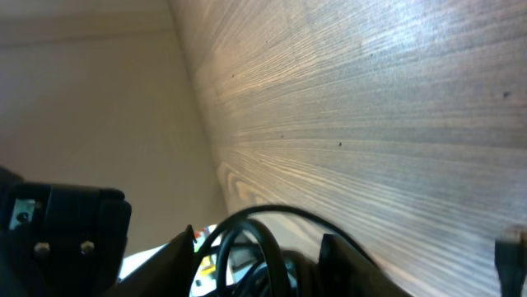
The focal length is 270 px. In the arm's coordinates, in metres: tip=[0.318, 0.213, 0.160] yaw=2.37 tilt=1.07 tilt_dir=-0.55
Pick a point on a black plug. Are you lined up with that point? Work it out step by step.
Black plug: pixel (511, 244)
Going straight down, the gripper lands at: (506, 126)
Gap right in the image: about 0.037 m
Gap up in the image: about -0.074 m
Image right, in the arm's axes = (cos(yaw), sin(yaw)) = (cos(2.37), sin(2.37)) = (-0.717, 0.697)
Image up, in the arm's axes = (-sin(yaw), cos(yaw)) = (-0.697, -0.717)
Move = gap right * image right + gap up * image up = 0.037 * (-0.717, 0.697) + (-0.074) * (-0.697, -0.717) = (0.025, 0.079) m
Goal = tip + move = (0.318, 0.213) + (0.025, 0.079) = (0.343, 0.292) m
Length of the move = sqrt(0.025^2 + 0.079^2) = 0.083 m
Lined up (within 0.02 m)? 0.083 >= 0.02, so no
